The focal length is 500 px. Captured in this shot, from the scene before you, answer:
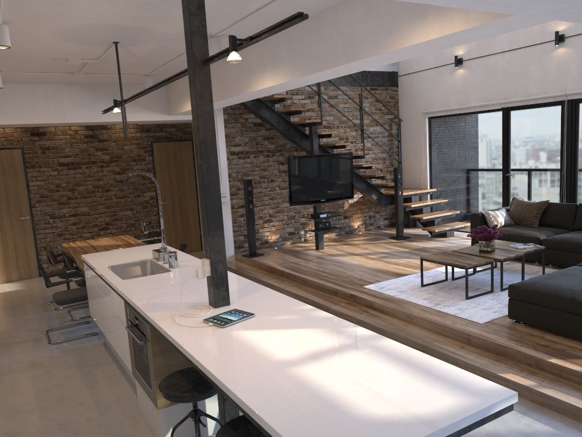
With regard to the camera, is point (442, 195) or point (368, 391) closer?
point (368, 391)

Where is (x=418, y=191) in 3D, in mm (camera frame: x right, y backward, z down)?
(2263, -8939, -616)

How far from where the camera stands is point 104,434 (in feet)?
11.2

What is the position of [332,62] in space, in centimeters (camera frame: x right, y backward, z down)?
(33, -393, -127)

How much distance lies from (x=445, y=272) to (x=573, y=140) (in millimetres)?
2967

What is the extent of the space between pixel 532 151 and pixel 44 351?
698cm

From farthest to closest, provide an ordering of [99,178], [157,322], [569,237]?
[99,178] → [569,237] → [157,322]

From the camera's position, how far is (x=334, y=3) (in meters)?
3.76

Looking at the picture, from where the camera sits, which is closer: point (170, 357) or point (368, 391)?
point (368, 391)

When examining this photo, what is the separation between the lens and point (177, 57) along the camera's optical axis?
5359 millimetres

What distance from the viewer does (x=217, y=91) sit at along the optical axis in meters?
5.86

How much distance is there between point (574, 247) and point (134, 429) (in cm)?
510

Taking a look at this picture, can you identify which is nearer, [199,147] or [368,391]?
[368,391]

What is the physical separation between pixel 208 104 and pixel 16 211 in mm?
6522

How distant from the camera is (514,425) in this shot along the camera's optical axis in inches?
126

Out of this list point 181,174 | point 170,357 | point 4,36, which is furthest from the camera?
point 181,174

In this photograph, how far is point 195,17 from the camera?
278cm

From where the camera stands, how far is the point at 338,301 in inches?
223

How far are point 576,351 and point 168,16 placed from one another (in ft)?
13.0

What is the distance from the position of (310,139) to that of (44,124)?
3.78 meters

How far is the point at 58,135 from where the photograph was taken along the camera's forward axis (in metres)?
8.27

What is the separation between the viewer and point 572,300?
12.8 feet

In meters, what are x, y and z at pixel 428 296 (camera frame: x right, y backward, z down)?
(1.44, -5.27, 0.74)
